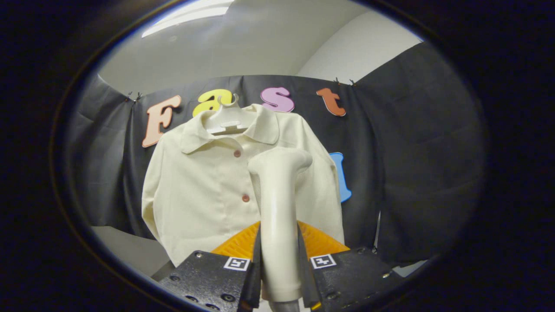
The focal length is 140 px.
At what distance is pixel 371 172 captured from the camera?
68.6cm

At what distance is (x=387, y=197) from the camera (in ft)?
2.147

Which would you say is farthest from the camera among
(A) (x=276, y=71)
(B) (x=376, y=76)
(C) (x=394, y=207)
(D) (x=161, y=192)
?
(A) (x=276, y=71)

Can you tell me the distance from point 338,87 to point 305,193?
1.082m

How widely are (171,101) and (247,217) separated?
877 millimetres

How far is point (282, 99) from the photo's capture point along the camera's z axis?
30.56 inches

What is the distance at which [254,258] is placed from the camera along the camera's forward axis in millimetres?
73

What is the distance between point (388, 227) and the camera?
0.614 metres

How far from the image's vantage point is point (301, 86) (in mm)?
852

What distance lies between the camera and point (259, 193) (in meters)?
0.256

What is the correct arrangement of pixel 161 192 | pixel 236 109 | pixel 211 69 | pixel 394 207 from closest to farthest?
1. pixel 161 192
2. pixel 236 109
3. pixel 394 207
4. pixel 211 69

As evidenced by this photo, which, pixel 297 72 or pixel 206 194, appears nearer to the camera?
pixel 206 194

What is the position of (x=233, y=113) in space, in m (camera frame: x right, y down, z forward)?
(-0.118, -0.138, 0.324)

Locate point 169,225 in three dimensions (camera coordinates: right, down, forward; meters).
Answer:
(-0.221, 0.145, 0.189)

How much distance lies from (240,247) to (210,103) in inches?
32.10

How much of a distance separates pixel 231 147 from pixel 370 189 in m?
0.750

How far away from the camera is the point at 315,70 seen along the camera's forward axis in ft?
5.053

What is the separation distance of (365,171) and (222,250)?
802 mm

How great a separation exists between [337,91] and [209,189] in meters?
1.112

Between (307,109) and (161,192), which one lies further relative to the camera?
(307,109)

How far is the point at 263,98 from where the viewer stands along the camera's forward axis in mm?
750

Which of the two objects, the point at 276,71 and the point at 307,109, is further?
the point at 276,71

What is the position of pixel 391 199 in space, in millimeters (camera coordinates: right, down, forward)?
(670, 261, 628)
